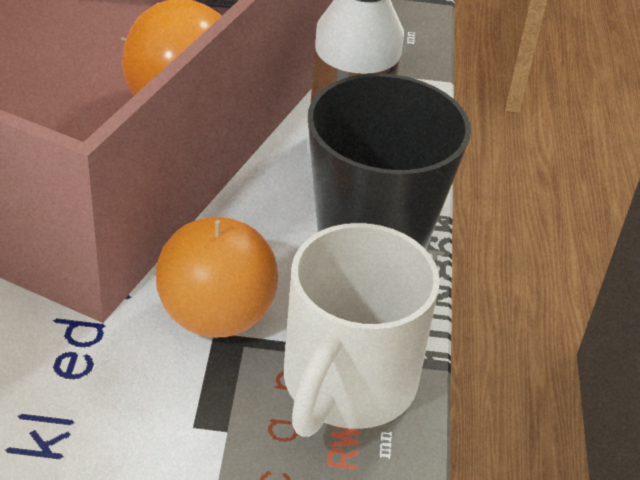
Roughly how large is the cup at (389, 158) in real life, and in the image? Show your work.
Physical size: about 8.0 cm
Endpoints: (310, 145), (457, 169)
Size in the image = sqrt((457 - 310)^2 + (169 - 145)^2) = 149 px
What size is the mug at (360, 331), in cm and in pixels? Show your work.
Physical size: about 10.5 cm
Endpoints: (353, 427), (369, 224)
Size in the image = sqrt((369 - 353)^2 + (427 - 224)^2) = 204 px
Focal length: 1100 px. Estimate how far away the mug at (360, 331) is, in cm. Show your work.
Depth = focal length * physical size / size in the image = 1100 * 10.5 / 204 = 56.6 cm
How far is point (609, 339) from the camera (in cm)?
165.7
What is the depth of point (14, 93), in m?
0.75
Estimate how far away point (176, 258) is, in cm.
57.6
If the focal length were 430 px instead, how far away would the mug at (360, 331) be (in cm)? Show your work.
Depth = focal length * physical size / size in the image = 430 * 10.5 / 204 = 22.1 cm
